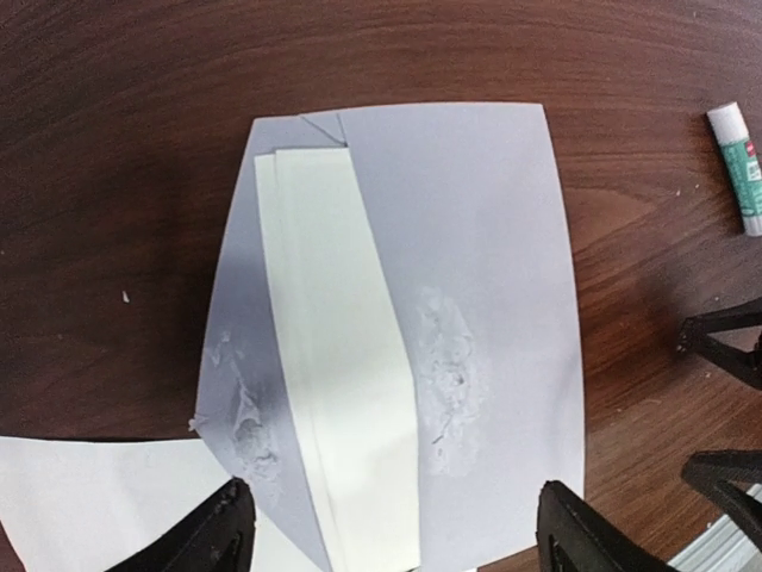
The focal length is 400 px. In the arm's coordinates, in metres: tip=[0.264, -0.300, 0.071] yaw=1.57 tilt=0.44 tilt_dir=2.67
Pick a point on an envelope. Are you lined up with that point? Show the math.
Envelope: pixel (458, 184)
Going straight down, the gripper lands at: (362, 424)
Error right in the image ≈ 0.040 m
Error up in the image ≈ 0.098 m
Image right, in the arm's axes = (cos(yaw), sin(yaw)) = (cos(1.57), sin(1.57)) = (0.001, 1.000)
Image up, in the arm's axes = (-sin(yaw), cos(yaw)) = (-1.000, 0.001)
Move = error right × image right + error up × image up = 0.040 × (0.001, 1.000) + 0.098 × (-1.000, 0.001) = (-0.098, 0.040) m
New position = tip + move = (0.264, -0.300) + (-0.098, 0.040) = (0.166, -0.260) m
Length of the move = √((-0.098)² + 0.040²) = 0.106 m
Lined up (within 0.02 m)? 0.106 ≥ 0.02, so no
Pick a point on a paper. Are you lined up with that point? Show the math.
Paper: pixel (348, 374)
Going straight down, the gripper lands at: (362, 424)
Error right in the image ≈ -0.005 m
Error up in the image ≈ 0.021 m
Image right, in the arm's axes = (cos(yaw), sin(yaw)) = (cos(1.57), sin(1.57)) = (0.001, 1.000)
Image up, in the arm's axes = (-sin(yaw), cos(yaw)) = (-1.000, 0.001)
Move = error right × image right + error up × image up = -0.005 × (0.001, 1.000) + 0.021 × (-1.000, 0.001) = (-0.021, -0.005) m
New position = tip + move = (0.264, -0.300) + (-0.021, -0.005) = (0.243, -0.305) m
Length of the move = √((-0.021)² + (-0.005)²) = 0.022 m
Lined up (within 0.02 m)? 0.022 ≥ 0.02, so no
